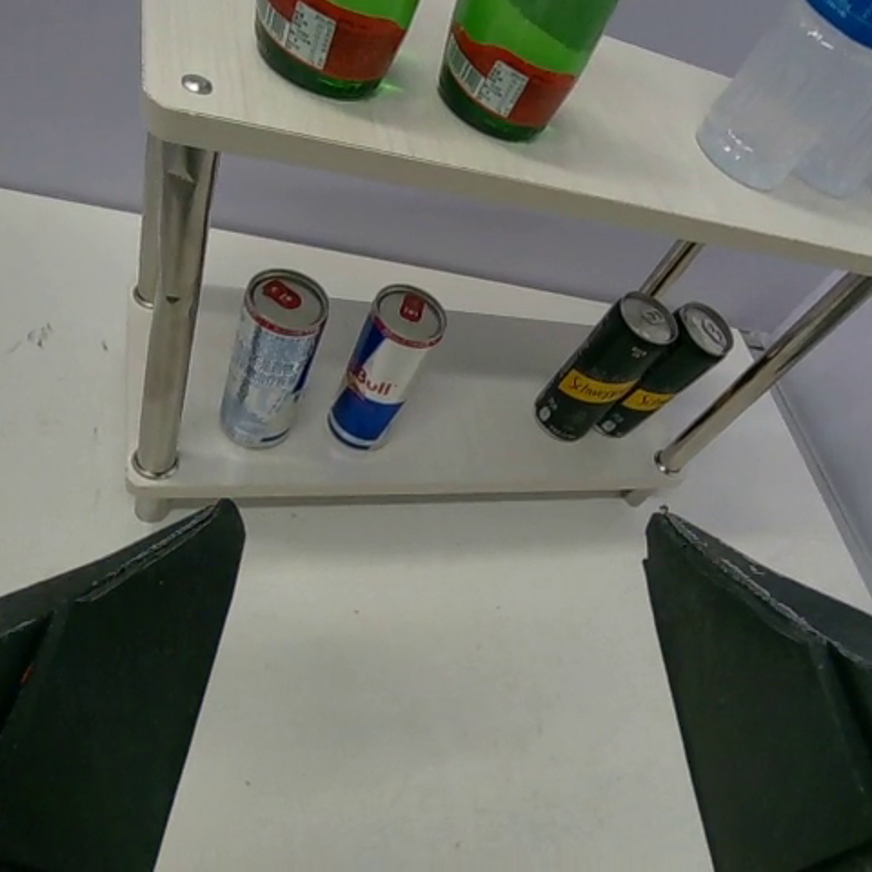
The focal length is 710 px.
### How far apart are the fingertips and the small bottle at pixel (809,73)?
38.3 cm

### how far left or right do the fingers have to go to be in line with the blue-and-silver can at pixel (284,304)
Left 11.3 cm

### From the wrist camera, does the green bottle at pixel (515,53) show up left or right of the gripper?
Right

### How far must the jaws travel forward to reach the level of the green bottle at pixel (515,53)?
25.4 cm

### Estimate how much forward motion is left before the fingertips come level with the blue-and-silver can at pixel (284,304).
26.3 cm

